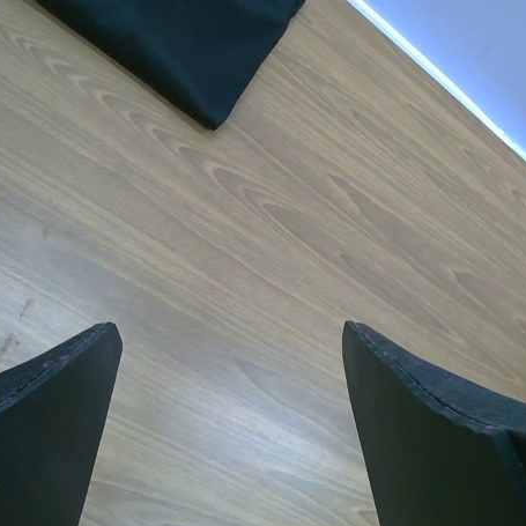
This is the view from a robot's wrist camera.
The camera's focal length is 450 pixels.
1. Compared with the jaws, is the cloth seen at (197, 51) on the left or the right?
Left.
2. In the approach direction, what's the distance between the fingertips and the cloth seen at (197, 51)?
33.2 centimeters.
